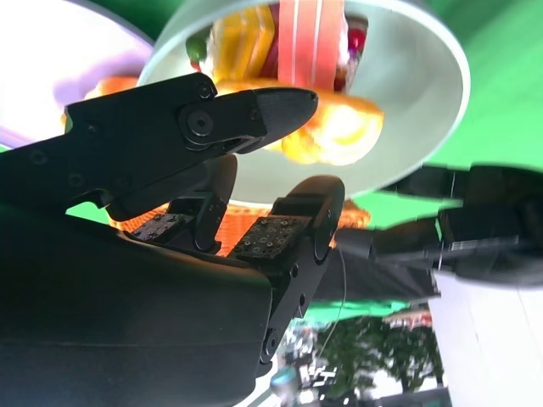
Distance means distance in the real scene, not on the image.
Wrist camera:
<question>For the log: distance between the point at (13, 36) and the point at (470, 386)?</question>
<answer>2757 millimeters.</answer>
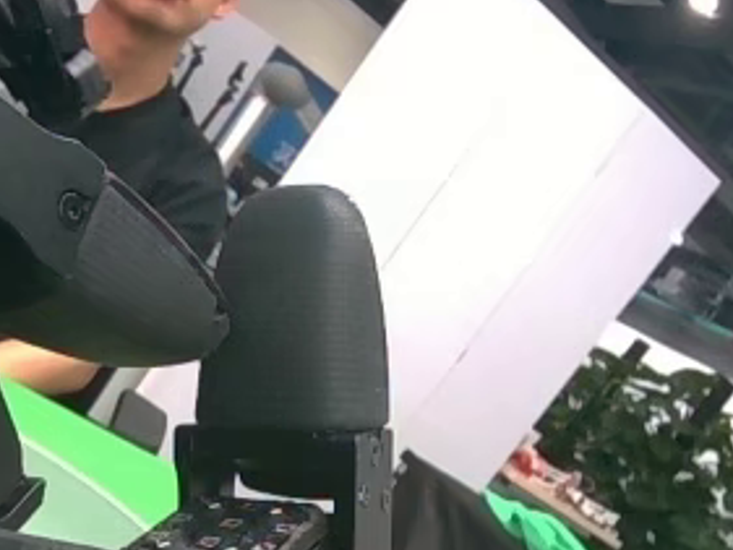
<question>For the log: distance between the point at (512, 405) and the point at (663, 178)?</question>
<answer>723 millimeters.</answer>
